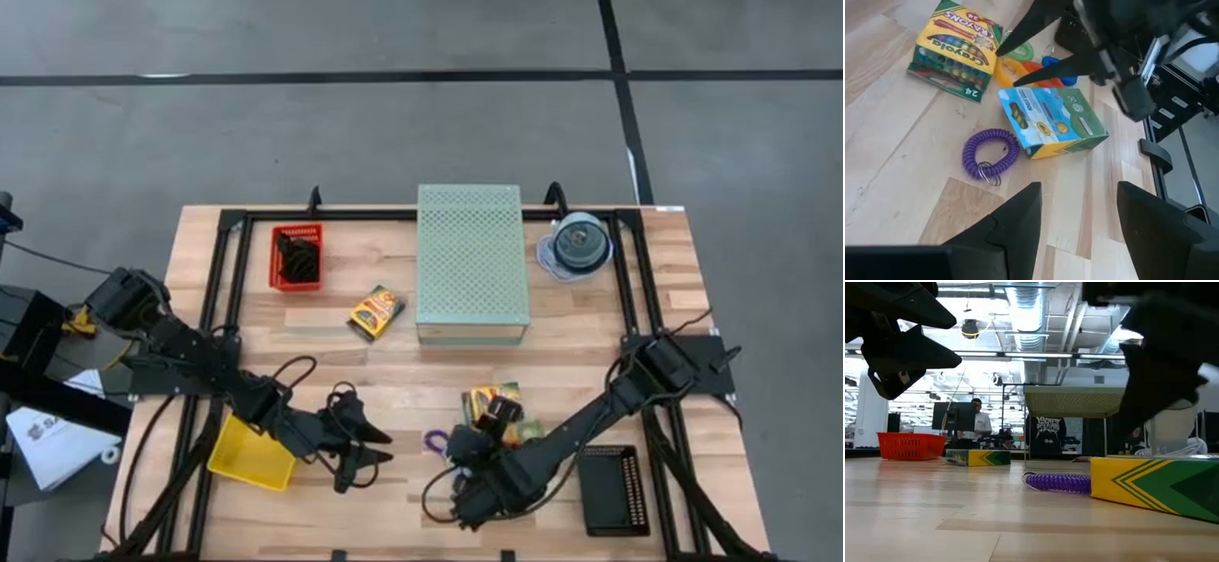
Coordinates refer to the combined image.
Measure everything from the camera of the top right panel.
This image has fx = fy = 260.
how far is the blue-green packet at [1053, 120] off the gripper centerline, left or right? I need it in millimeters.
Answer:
Left: 16mm
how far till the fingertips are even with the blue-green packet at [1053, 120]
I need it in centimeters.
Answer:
15.8cm
